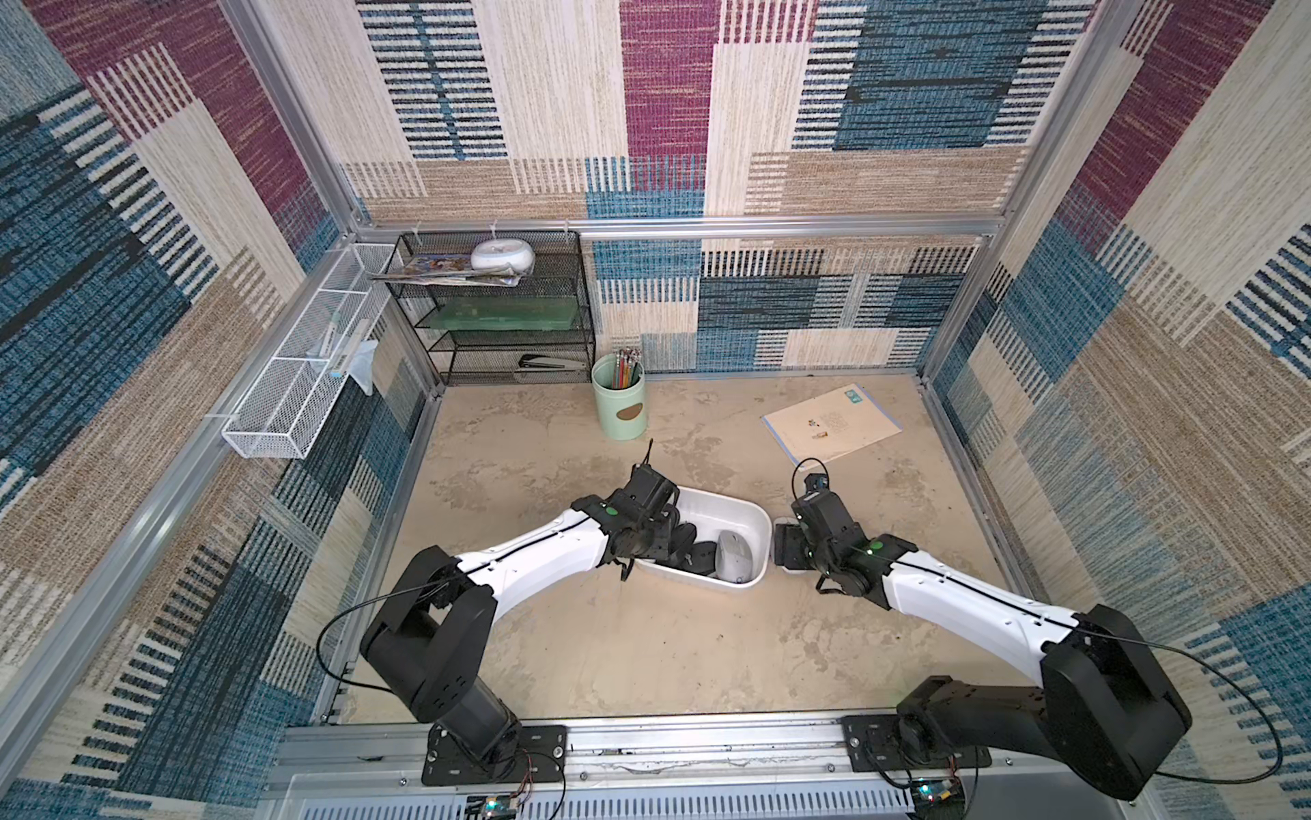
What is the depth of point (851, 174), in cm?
90.3
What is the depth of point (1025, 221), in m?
0.933
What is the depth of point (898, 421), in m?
1.140
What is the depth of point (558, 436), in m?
1.134
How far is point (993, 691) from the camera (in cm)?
58.1
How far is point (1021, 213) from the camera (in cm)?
92.7
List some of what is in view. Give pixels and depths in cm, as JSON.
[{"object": "black computer mouse", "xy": [700, 559], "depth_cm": 91.3}, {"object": "grey computer mouse", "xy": [734, 558], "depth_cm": 88.9}, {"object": "green pad on shelf", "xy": [453, 313], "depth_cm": 100.7}, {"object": "magazine on top shelf", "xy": [426, 268], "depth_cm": 92.9}, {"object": "beige notebook", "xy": [813, 431], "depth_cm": 112.2}, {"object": "black stapler on bottom shelf", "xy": [527, 361], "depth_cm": 112.3}]
